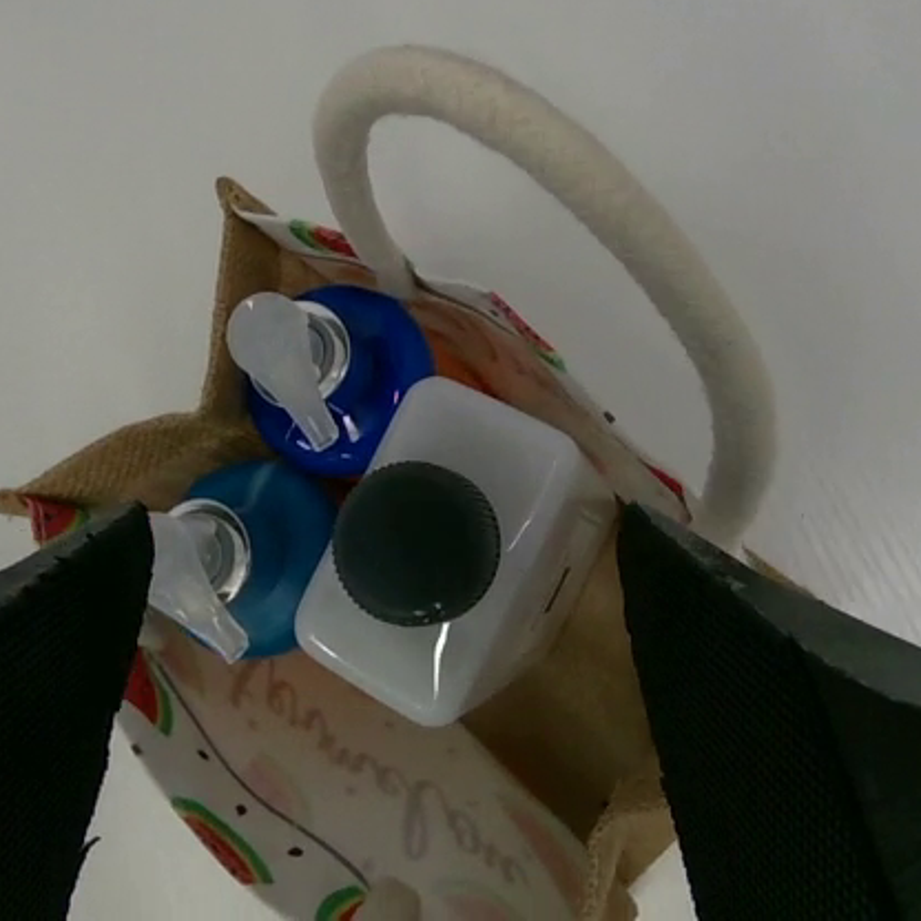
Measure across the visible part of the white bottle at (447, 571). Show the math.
Real size ≈ 7.4 cm
Endpoints: (376, 698), (534, 421)
Apparent size = sqrt((534 - 376)^2 + (698 - 421)^2) = 319 px
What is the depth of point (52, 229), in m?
0.458
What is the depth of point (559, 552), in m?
0.211
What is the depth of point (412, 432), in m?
0.208
